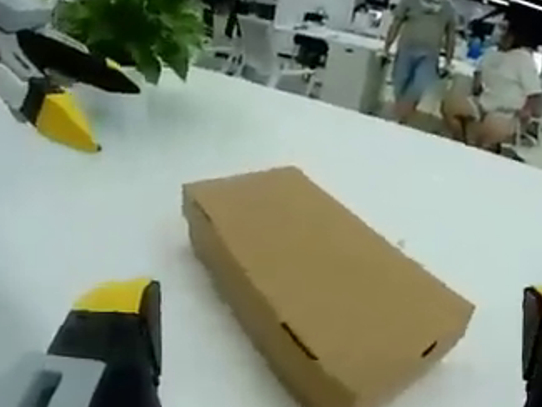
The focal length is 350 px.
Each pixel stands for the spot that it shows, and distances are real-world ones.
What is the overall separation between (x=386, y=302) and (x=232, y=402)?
0.536ft

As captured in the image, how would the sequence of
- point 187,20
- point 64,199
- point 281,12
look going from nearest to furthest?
point 64,199
point 187,20
point 281,12

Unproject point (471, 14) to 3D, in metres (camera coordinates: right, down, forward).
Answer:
(3.242, -3.022, 4.443)

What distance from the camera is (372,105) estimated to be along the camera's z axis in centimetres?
342.0

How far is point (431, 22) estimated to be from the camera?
7.589ft

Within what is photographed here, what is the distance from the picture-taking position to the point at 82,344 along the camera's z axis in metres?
0.080

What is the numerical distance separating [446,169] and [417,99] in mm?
2169

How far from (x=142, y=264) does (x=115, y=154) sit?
300mm

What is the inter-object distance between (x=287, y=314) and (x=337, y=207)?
17.1 centimetres

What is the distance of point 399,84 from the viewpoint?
2.654m

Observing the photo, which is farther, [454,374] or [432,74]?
[432,74]

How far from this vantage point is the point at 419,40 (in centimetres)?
240.6

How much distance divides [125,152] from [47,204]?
0.208 metres

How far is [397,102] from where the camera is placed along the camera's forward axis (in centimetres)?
270.4

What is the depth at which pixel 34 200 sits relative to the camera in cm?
45.9

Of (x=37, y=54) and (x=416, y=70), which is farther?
(x=416, y=70)

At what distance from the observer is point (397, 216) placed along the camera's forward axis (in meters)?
0.564

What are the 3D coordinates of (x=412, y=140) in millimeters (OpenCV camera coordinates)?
(380, -162, 879)

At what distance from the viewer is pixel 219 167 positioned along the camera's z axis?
634mm

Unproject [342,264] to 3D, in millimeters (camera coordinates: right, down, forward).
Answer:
(64, 57, 317)

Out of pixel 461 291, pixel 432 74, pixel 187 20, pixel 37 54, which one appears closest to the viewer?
pixel 37 54

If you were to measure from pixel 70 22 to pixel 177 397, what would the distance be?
717 millimetres
